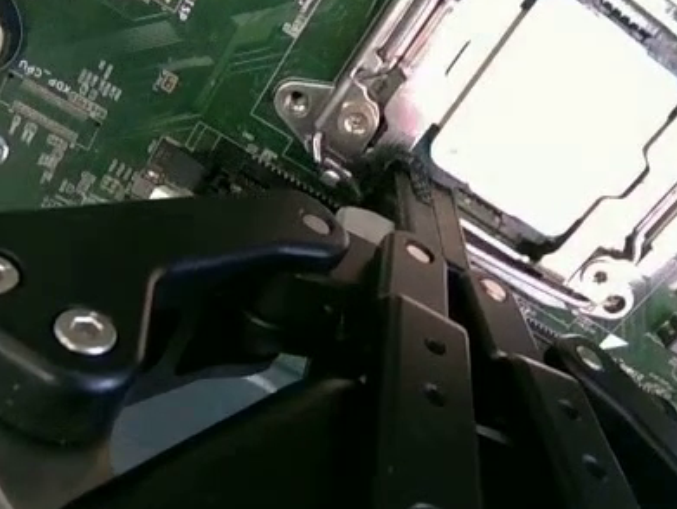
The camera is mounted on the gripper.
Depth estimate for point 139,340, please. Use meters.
0.078
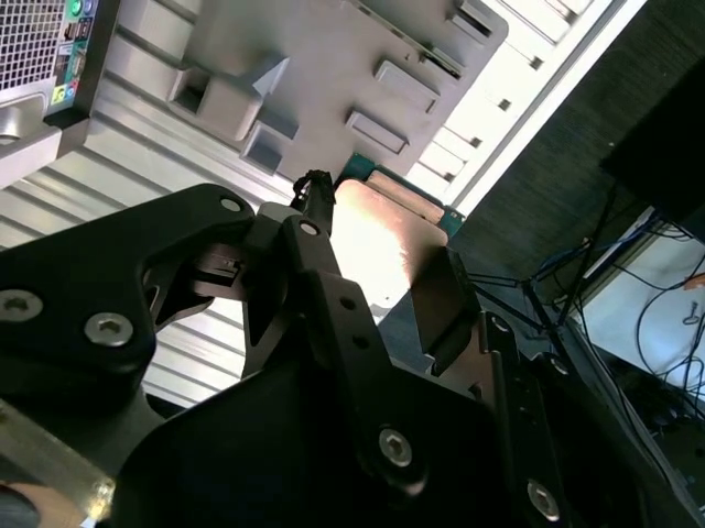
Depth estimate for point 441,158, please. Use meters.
0.407
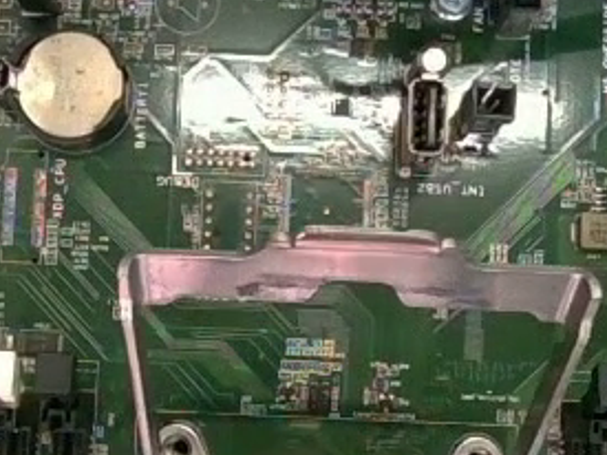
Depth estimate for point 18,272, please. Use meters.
0.164
